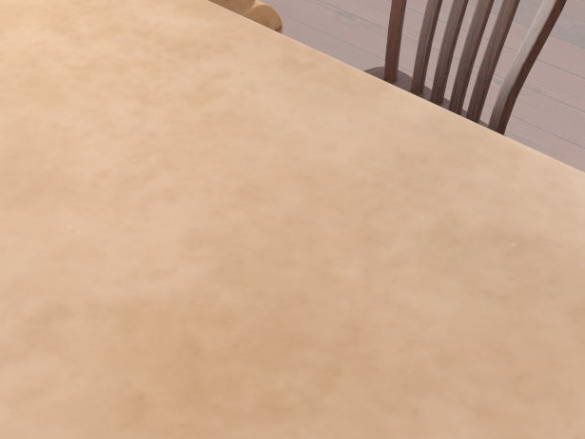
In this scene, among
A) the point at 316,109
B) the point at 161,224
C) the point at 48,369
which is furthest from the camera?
the point at 316,109

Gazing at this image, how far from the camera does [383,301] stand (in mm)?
705

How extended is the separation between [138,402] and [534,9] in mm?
3346

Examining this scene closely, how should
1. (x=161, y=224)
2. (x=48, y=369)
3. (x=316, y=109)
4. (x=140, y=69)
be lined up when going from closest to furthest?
(x=48, y=369) → (x=161, y=224) → (x=316, y=109) → (x=140, y=69)

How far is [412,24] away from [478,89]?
2.11 m

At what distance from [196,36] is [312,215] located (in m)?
0.35

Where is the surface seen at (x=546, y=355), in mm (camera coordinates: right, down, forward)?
(201, 108, 659)

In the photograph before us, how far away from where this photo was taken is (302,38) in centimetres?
347

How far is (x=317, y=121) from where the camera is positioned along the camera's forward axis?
90 centimetres

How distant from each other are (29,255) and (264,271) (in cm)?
21

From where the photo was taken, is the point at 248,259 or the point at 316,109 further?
the point at 316,109

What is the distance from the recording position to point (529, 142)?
2.93 metres

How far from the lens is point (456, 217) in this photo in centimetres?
78

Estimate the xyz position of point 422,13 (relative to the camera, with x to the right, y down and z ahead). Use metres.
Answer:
(0.55, -0.86, 3.60)

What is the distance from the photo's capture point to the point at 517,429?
1.99ft

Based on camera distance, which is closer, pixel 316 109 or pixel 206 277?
pixel 206 277

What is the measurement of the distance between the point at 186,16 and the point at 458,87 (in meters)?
0.66

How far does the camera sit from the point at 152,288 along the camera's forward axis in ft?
2.38

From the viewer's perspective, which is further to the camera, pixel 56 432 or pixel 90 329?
pixel 90 329

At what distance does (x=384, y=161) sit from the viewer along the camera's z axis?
846mm

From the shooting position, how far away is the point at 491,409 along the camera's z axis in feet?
2.04

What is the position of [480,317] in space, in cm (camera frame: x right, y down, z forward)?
(16, 8, 69)

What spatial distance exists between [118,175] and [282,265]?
0.68 ft
